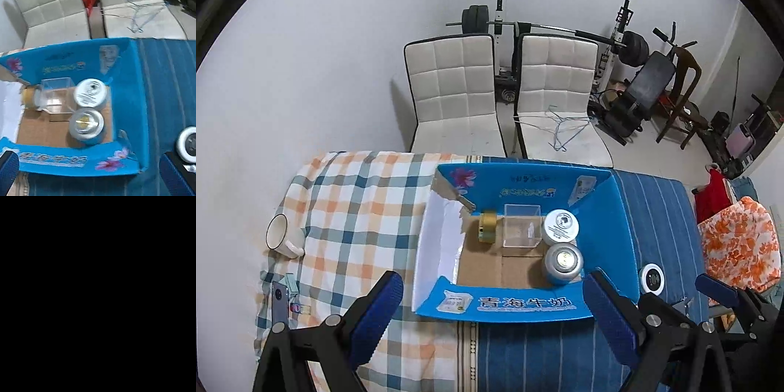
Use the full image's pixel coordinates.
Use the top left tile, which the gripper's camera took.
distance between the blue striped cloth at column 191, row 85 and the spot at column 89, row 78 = 9.7 inches
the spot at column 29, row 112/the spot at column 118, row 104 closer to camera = the spot at column 118, row 104
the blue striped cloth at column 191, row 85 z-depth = 15.3 inches
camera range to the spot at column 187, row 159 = 11.9 inches
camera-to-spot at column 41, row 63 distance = 15.4 inches
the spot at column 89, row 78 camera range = 16.4 inches
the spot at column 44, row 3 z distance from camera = 37.0 inches
